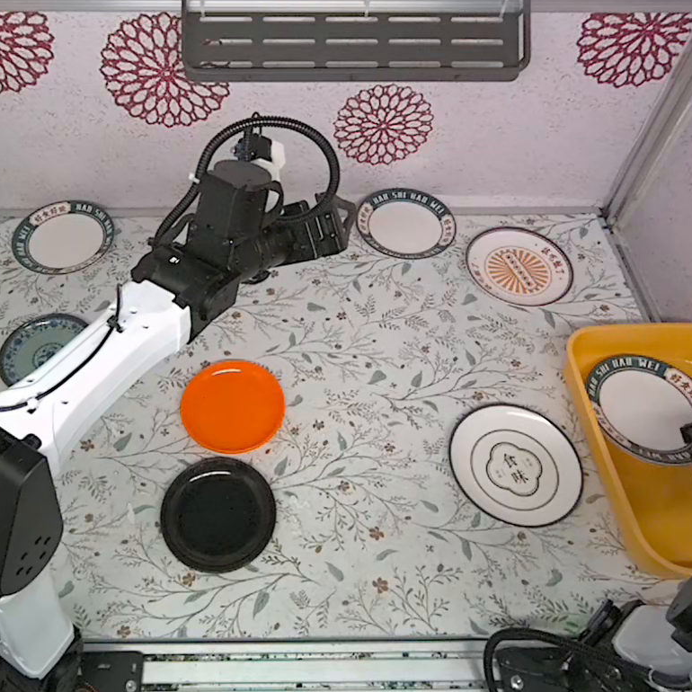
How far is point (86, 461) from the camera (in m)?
0.936
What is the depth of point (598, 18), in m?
1.009
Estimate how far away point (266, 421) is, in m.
0.968
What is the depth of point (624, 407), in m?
0.969
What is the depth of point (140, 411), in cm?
98.8
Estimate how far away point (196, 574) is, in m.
0.833
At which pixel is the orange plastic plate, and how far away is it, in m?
(230, 406), 0.989 m
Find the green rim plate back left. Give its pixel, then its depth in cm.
(53, 238), 120.6 cm
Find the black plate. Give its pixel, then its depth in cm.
(218, 514), 87.6 cm
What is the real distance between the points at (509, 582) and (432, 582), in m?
0.095
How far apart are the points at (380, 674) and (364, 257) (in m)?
0.645
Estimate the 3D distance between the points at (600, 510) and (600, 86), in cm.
66.4
